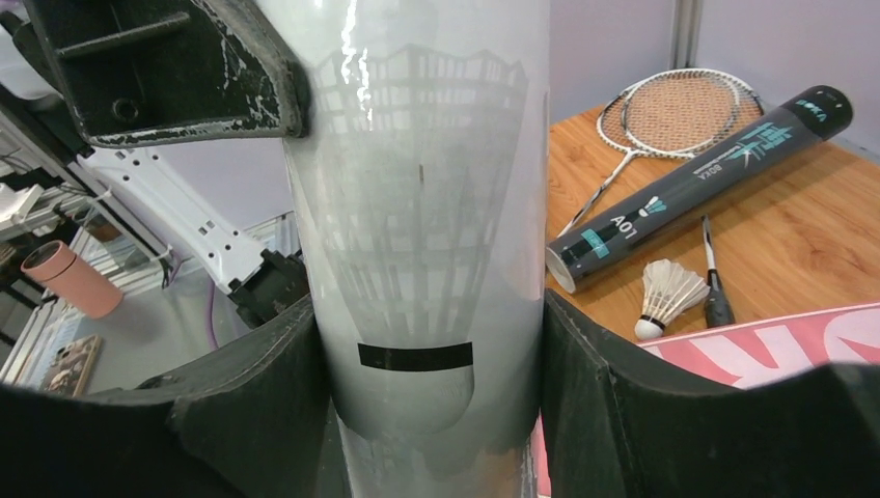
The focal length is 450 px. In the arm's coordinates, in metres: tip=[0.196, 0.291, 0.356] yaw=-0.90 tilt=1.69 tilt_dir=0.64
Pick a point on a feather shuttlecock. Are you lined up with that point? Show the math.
Feather shuttlecock: at (677, 289)
Where the gripper would land if lowered straight down: below the image
Offset right in the image ≈ 0.187 m
Offset up in the image ≈ 0.209 m
Image right, in the arm's axes = (cos(yaw), sin(yaw)) = (cos(-0.90), sin(-0.90)) = (0.622, -0.783)
Image up, in the arm's axes = (-sin(yaw), cos(yaw)) = (0.783, 0.622)
Move = offset right × image right + offset up × image up = 0.187 × (0.622, -0.783) + 0.209 × (0.783, 0.622) = (0.280, -0.016) m
Goal = tip + move = (0.196, 0.291) + (0.280, -0.016) = (0.476, 0.275) m
Length of the move = √(0.280² + (-0.016)²) = 0.280 m
Lined up (within 0.02 m)? 0.280 ≥ 0.02, so no
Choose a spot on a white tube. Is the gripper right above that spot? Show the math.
White tube: at (416, 166)
Where the gripper would land if lowered straight down: below the image
Offset right in the image ≈ 0.021 m
Offset up in the image ≈ -0.025 m (measured parallel to the ground, though from here the point appears above the landing spot)
Image right, in the arm's axes = (cos(yaw), sin(yaw)) = (cos(-0.90), sin(-0.90)) = (0.622, -0.783)
Image up, in the arm's axes = (-sin(yaw), cos(yaw)) = (0.783, 0.622)
Move = offset right × image right + offset up × image up = 0.021 × (0.622, -0.783) + (-0.025) × (0.783, 0.622) = (-0.007, -0.032) m
Goal = tip + move = (0.196, 0.291) + (-0.007, -0.032) = (0.189, 0.259) m
Length of the move = √((-0.007)² + (-0.032)²) = 0.033 m
Lined up (within 0.02 m)? 0.033 ≥ 0.02, so no
